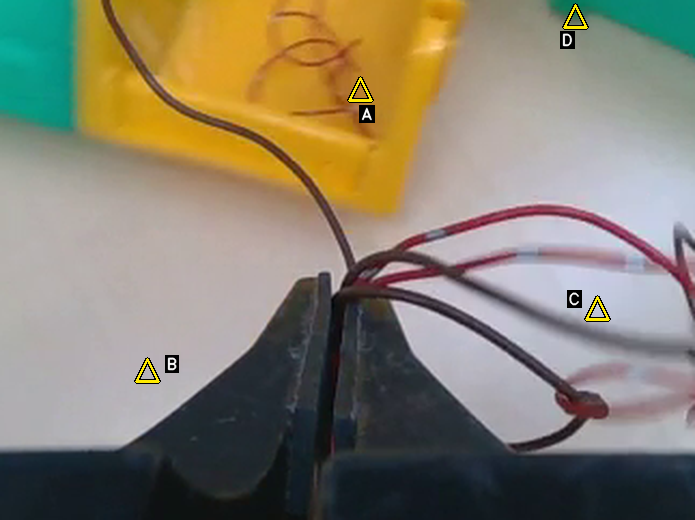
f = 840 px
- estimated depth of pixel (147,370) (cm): 31.4
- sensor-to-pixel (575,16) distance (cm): 34.7
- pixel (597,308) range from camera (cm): 31.9
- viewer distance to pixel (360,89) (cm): 33.7
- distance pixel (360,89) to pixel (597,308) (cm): 12.7
